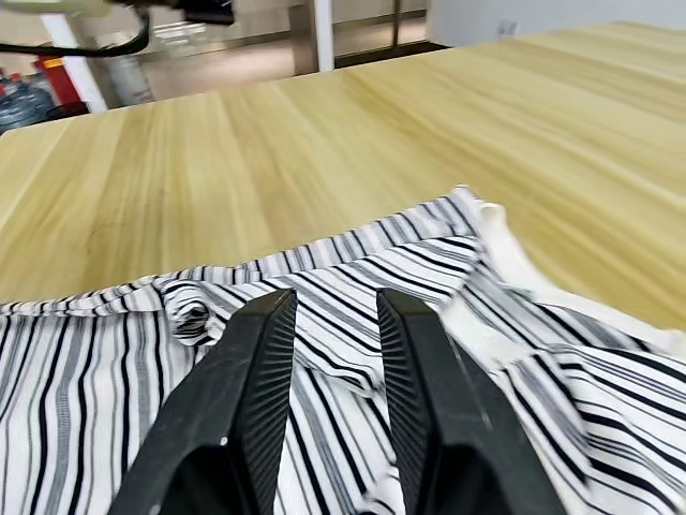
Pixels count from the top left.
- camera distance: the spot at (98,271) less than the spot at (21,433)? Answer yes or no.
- no
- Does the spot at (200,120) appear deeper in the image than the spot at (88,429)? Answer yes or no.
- yes
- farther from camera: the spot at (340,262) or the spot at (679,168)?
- I'd go with the spot at (679,168).
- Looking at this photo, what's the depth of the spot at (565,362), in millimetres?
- It's 159 millimetres away.
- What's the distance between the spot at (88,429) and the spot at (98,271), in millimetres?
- Close to 138 millimetres.
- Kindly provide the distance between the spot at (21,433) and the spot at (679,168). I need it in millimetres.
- Just about 524 millimetres.
